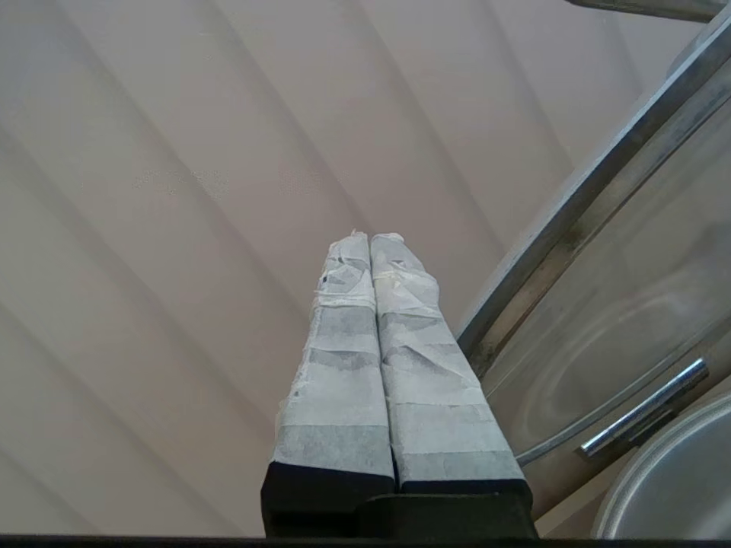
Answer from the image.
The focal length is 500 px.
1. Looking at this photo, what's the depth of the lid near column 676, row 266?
39.2 centimeters
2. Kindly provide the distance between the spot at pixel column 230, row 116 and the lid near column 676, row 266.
34.3 centimeters
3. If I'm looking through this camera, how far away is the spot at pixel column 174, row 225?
28.7 centimeters
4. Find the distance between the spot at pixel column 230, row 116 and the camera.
27.8 centimeters
